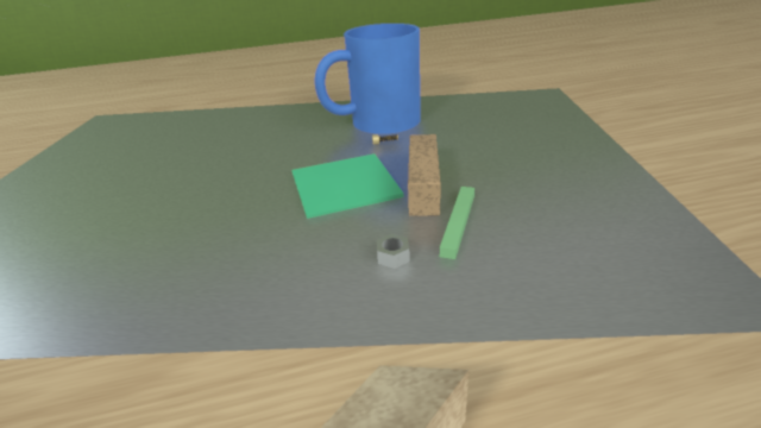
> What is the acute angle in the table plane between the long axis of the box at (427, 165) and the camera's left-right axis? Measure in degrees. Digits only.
86
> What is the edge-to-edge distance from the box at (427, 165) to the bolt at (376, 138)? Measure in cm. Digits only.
4
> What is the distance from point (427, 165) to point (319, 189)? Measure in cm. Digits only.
9
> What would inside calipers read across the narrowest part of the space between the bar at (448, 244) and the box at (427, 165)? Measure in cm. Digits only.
1
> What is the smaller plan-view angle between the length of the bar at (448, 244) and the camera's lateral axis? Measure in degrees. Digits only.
71
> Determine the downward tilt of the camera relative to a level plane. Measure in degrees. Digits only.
33
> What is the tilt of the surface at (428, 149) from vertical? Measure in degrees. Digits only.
90
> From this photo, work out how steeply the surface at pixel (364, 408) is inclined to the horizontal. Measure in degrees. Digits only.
36
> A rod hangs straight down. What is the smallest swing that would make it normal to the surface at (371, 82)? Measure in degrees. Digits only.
90
